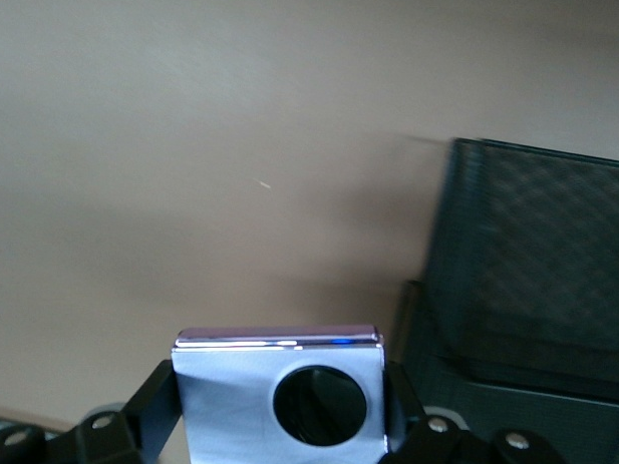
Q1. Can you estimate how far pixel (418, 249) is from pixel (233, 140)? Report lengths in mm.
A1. 198

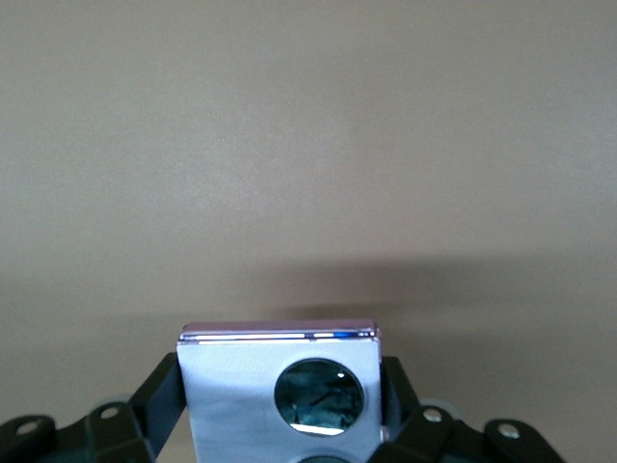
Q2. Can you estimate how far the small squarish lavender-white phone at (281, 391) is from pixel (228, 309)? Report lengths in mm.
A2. 113

